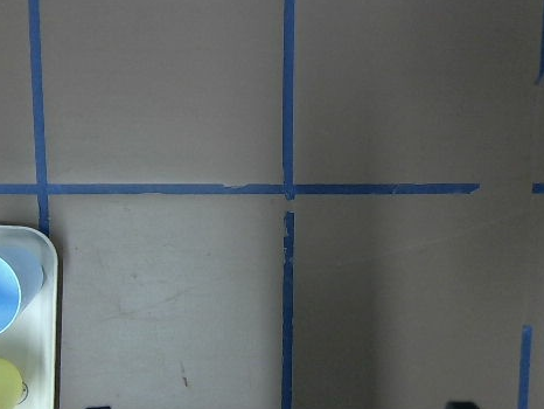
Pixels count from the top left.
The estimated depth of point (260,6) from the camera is 20.1 inches.
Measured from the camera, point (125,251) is 20.6 inches away.
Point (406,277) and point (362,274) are 1.7 inches apart.
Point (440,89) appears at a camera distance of 20.9 inches.
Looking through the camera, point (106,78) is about 20.0 inches away.
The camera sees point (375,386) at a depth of 21.7 inches.
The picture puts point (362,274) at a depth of 21.3 inches.
